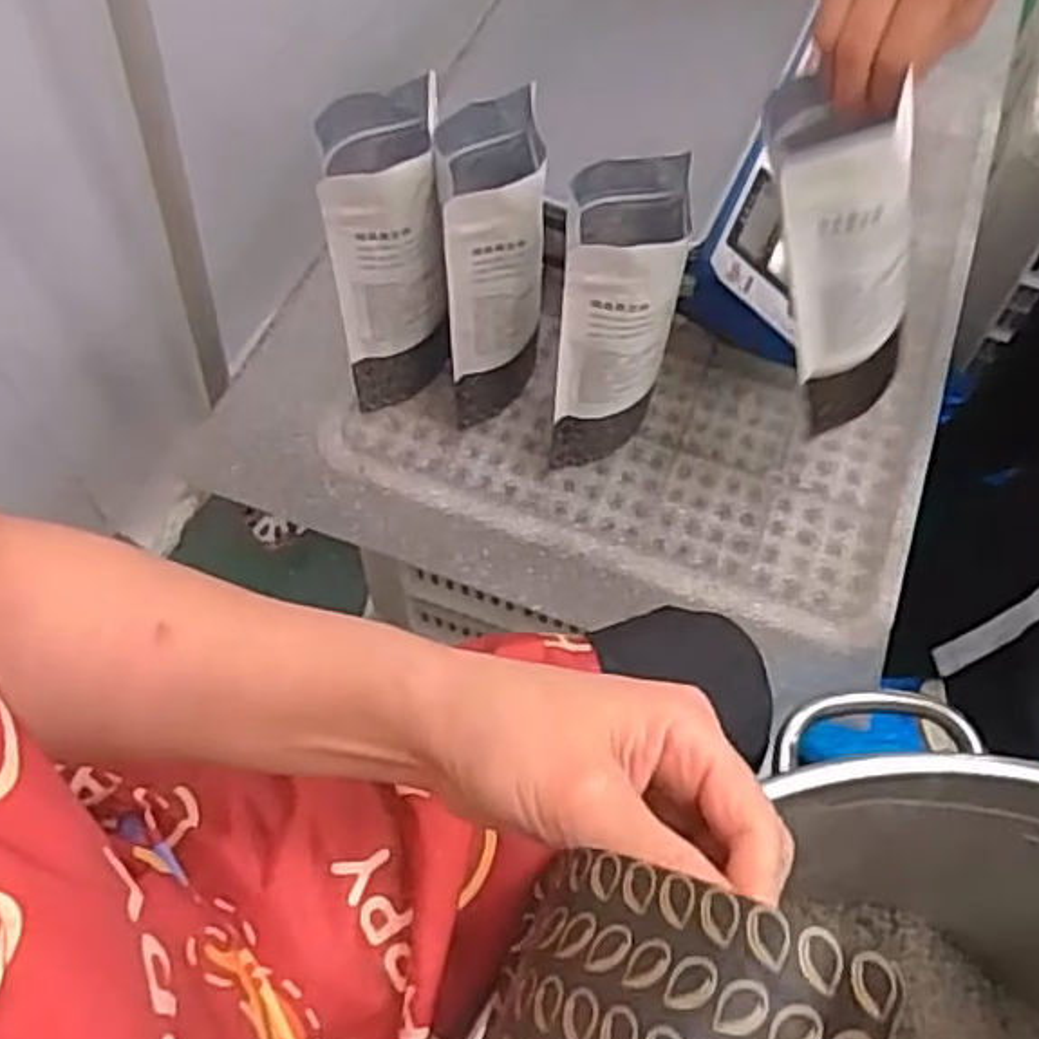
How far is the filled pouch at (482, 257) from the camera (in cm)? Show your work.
Endpoints: (482, 99), (507, 408)
Physical span ~ 20.0 cm
Apparent span = sqrt((507 - 482)**2 + (408 - 99)**2) = 310 px
Focal length ~ 1040 px
Distance from the camera = focal length * physical span / apparent span = 1040 * 20.0 / 310 = 67.1 cm
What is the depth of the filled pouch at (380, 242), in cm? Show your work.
Endpoints: (371, 91), (390, 407)
Physical span ~ 20.6 cm
Apparent span = sqrt((390 - 371)**2 + (407 - 91)**2) = 317 px
Distance from the camera = focal length * physical span / apparent span = 1040 * 20.6 / 317 = 67.6 cm
